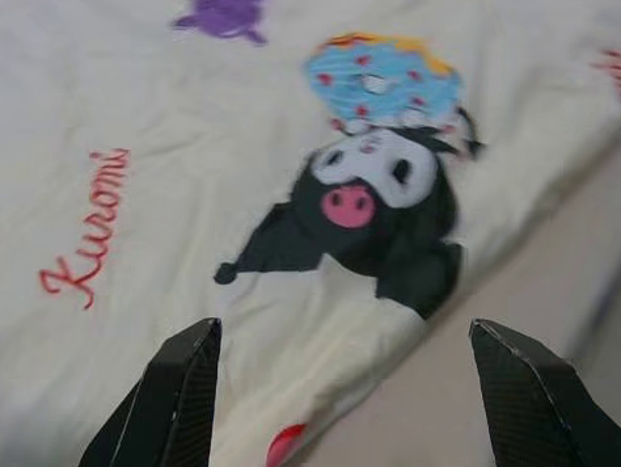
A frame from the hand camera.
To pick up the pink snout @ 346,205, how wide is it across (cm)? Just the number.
4.2

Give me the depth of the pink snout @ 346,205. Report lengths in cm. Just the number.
42.1

